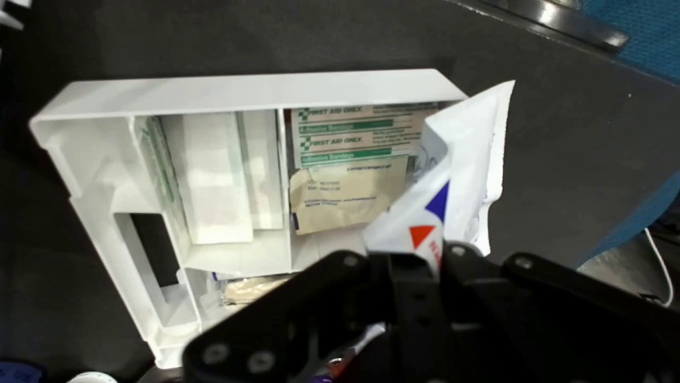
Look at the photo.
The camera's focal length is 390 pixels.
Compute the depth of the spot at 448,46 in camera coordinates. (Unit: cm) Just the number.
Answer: 22.3
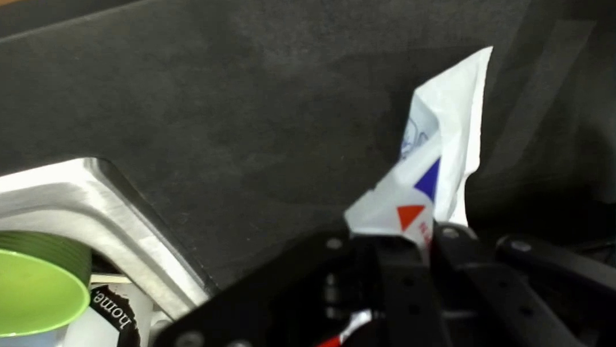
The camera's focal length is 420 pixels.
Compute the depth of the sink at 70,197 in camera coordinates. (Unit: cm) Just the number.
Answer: 21.4
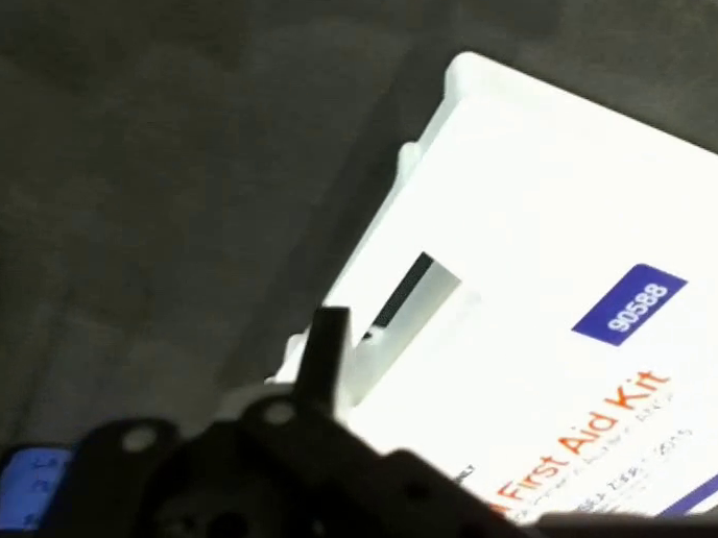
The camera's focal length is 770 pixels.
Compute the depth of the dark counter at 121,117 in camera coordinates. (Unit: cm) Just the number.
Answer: 29.1
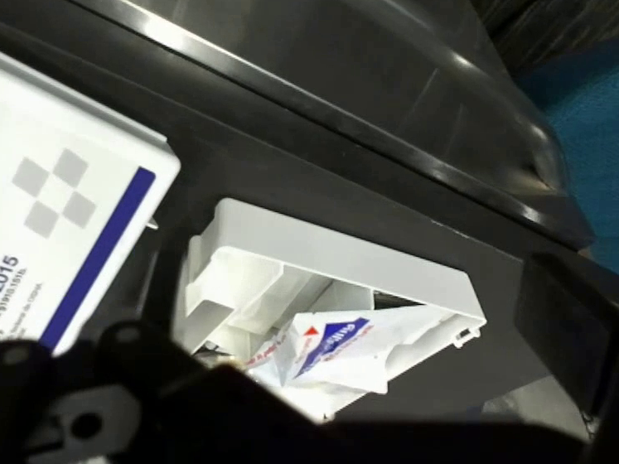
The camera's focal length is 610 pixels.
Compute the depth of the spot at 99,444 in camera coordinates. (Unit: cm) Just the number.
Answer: 11.1
